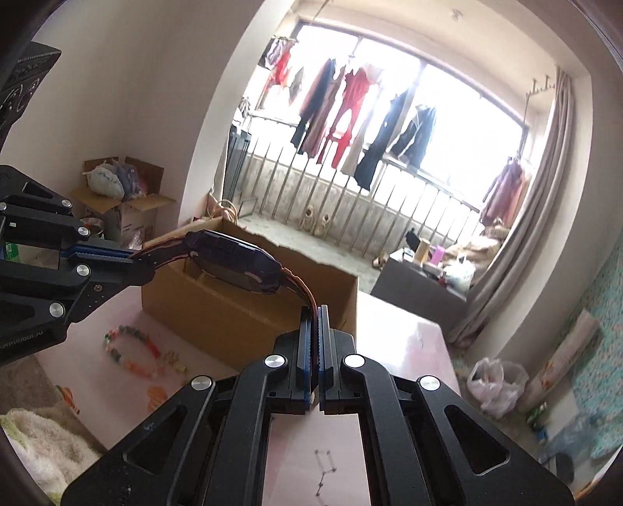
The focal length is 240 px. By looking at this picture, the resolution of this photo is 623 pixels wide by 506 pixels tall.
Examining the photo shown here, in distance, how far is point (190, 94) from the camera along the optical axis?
92.0 cm

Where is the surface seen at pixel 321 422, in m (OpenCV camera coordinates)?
(0.005, 0.214, 0.252)

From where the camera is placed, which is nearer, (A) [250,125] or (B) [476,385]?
(B) [476,385]

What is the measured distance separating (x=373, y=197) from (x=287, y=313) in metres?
2.209

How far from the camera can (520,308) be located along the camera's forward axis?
105.9 centimetres

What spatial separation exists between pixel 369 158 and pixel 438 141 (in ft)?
2.626

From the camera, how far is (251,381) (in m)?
0.069

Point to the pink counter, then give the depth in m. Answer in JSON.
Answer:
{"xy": [397, 327], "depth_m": 0.545}

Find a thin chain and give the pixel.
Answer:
(321, 484)

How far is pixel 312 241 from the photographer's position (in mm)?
2586

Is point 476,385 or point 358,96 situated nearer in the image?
point 476,385

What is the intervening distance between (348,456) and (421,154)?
2.075 metres

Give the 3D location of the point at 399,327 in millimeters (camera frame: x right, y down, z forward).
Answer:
(200, 179, 549)

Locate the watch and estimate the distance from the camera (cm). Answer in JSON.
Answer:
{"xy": [234, 265], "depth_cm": 11.3}

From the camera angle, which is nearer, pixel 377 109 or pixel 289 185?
pixel 377 109

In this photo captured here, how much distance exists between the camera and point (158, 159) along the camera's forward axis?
104.2 centimetres

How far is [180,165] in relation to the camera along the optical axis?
104.8cm

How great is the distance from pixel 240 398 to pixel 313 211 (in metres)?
2.698

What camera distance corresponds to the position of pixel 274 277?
0.388 ft

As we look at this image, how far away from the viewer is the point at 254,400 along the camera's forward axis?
61 mm
